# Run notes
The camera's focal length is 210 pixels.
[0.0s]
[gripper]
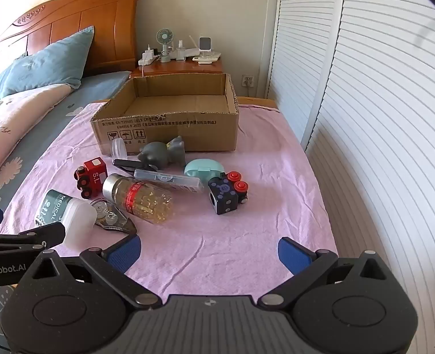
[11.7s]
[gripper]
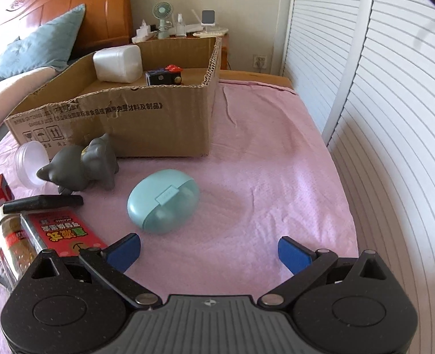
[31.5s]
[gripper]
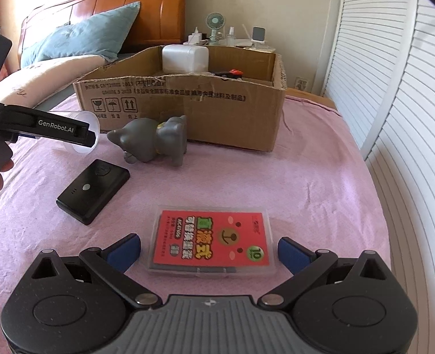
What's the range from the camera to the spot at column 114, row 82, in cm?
around 19.7 cm
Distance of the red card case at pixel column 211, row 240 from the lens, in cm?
around 14.1 cm
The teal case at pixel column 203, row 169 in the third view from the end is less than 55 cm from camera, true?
yes
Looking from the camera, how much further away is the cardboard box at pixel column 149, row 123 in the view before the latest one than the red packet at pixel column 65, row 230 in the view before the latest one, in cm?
around 4.4 cm
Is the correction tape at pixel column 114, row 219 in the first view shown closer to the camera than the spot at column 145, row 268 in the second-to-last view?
no
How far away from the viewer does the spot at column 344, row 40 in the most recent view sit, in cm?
around 75.5 cm
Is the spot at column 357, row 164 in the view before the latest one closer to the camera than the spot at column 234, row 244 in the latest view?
no
